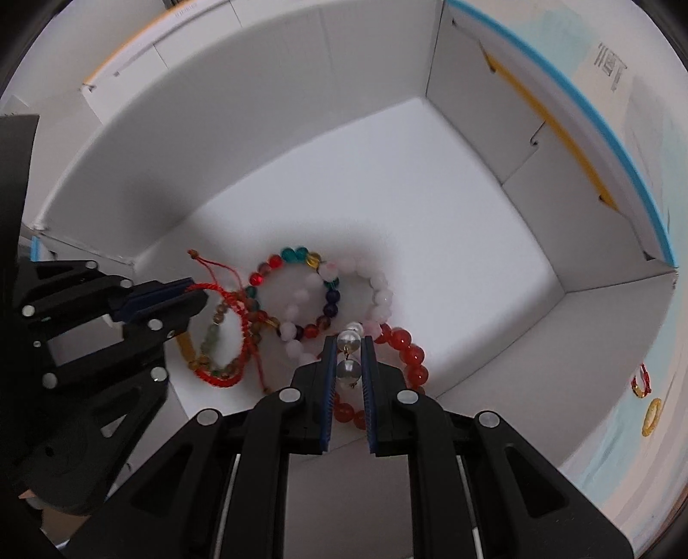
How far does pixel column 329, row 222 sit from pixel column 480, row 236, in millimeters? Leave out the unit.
113
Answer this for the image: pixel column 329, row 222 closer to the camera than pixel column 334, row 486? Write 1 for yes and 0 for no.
0
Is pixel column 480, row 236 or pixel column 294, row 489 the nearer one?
pixel column 294, row 489
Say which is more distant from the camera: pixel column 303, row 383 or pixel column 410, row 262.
pixel column 410, row 262
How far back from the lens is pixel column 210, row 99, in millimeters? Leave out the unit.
116
